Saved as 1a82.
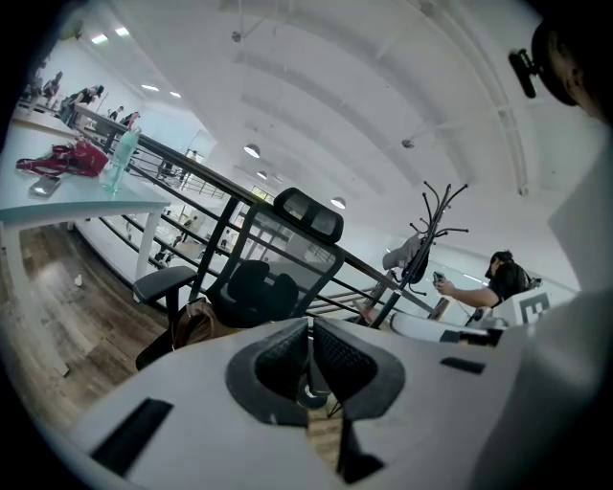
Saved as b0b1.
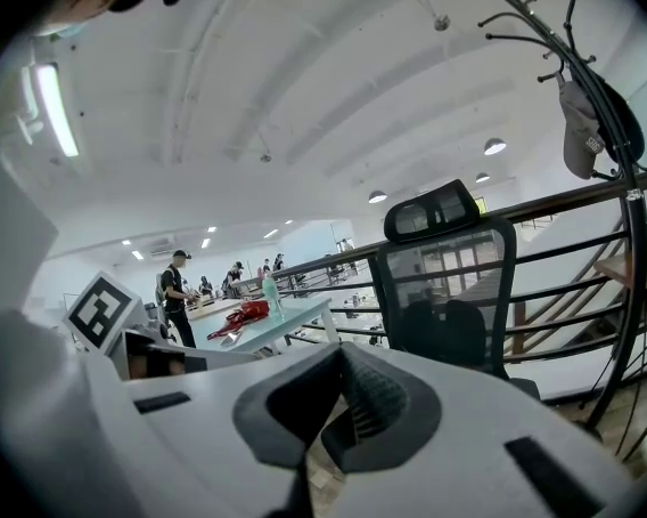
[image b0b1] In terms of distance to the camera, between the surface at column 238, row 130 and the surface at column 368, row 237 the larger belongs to the surface at column 368, row 237.
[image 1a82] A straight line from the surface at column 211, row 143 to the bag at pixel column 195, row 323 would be 6.18m long.
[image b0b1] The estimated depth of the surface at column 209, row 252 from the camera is 5.34m.
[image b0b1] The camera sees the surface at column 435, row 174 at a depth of 4.27m.
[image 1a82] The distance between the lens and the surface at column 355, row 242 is 4.72m.
